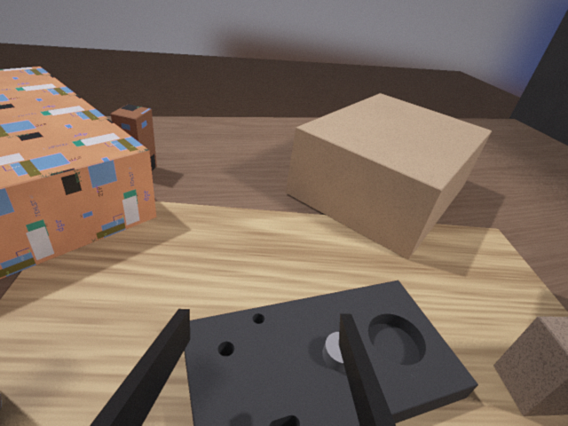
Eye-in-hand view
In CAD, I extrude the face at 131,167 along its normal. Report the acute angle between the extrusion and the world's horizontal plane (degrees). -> 0
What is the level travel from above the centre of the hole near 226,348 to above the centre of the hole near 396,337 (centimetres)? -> 12
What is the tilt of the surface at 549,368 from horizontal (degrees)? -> 90
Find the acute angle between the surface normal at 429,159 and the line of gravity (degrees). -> 0
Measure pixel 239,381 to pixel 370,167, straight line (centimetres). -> 21
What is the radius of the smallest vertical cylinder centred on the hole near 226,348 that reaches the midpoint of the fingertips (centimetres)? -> 3
